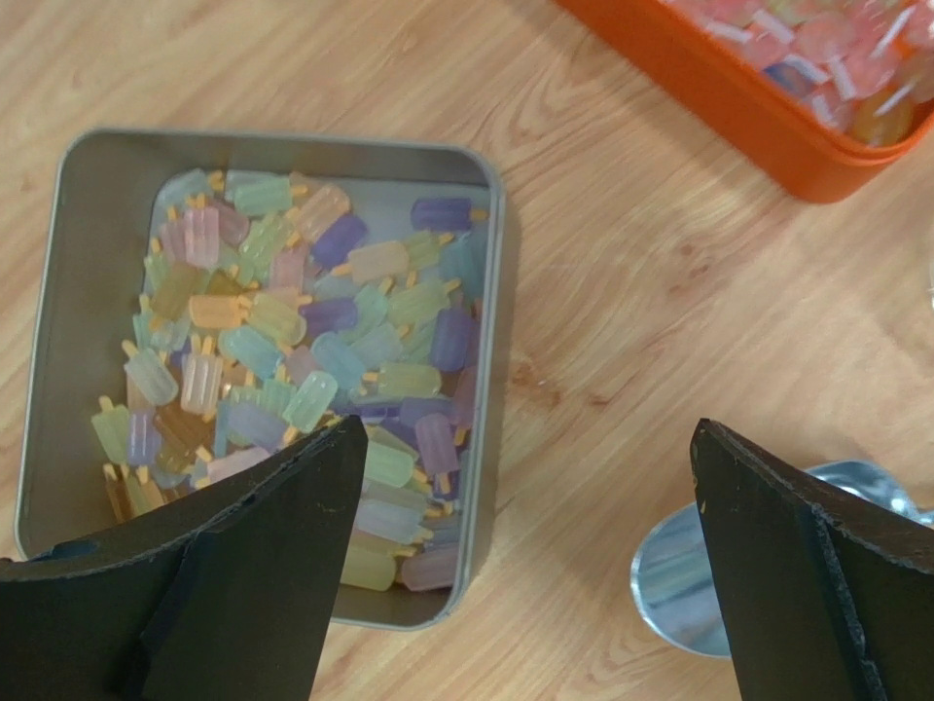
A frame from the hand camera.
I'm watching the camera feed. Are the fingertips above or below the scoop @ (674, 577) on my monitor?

above

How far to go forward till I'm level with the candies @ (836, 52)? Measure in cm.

19.8 cm

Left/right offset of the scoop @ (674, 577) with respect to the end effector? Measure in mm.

right: 50 mm

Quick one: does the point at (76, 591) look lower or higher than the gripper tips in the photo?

lower

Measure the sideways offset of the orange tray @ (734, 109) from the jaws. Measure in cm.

right: 8.1 cm

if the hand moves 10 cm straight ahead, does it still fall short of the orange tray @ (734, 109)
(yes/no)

yes

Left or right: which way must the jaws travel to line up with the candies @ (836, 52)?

right

